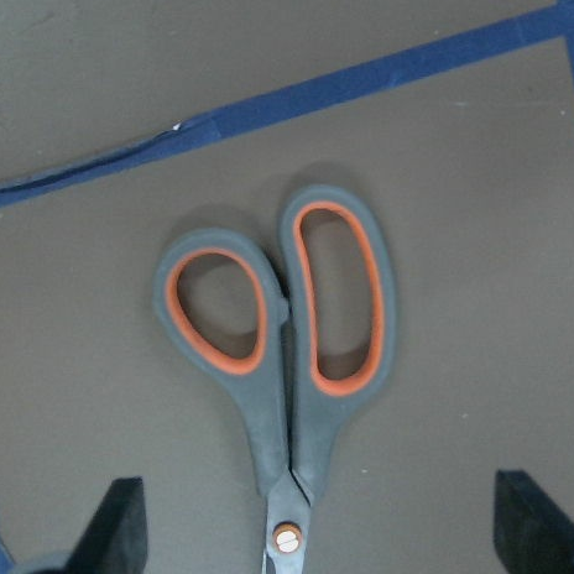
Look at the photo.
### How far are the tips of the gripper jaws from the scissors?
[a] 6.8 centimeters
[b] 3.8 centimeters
b

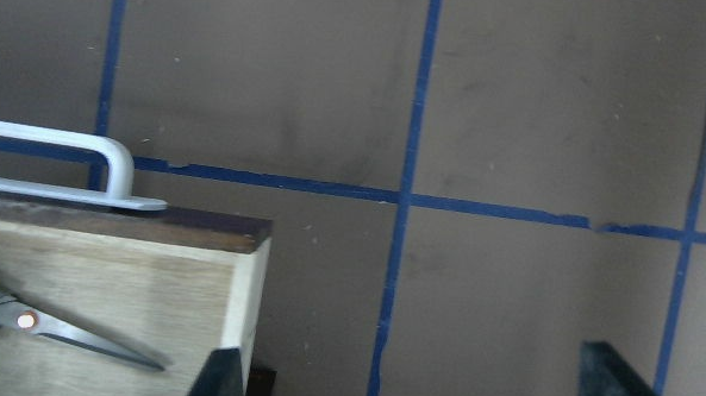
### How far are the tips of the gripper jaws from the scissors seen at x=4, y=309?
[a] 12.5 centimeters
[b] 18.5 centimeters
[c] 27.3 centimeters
c

